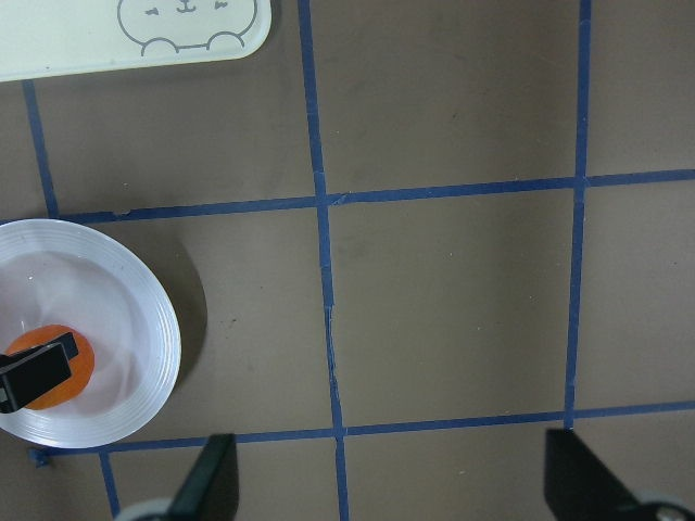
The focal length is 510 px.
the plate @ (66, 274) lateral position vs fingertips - left: 272 millimetres
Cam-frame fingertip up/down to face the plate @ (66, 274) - up
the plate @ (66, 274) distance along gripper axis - 303 millimetres
